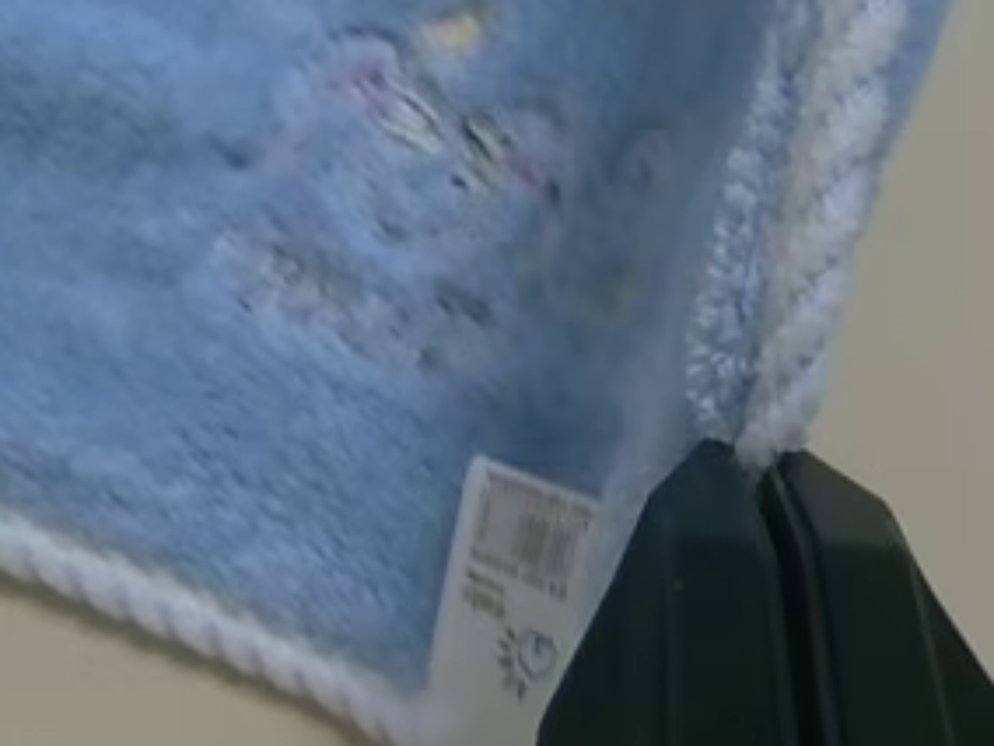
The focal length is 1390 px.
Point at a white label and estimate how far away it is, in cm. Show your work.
Position in the image: (509, 621)
Edge pixels: (484, 741), (538, 481)
Apparent size = sqrt((538 - 484)^2 + (741 - 481)^2) = 266 px
Actual size ≈ 3.4 cm
Distance from the camera = focal length * actual size / apparent size = 1390 * 3.4 / 266 = 17.8 cm
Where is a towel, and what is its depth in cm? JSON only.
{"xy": [253, 68], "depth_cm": 18.2}
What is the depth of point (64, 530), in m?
0.174
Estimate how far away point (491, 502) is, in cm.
17.8
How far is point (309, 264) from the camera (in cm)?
18.2
